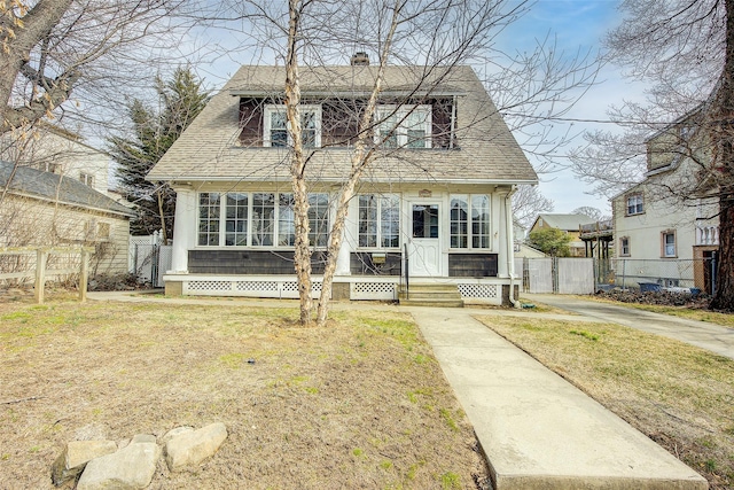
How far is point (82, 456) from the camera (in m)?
1.98
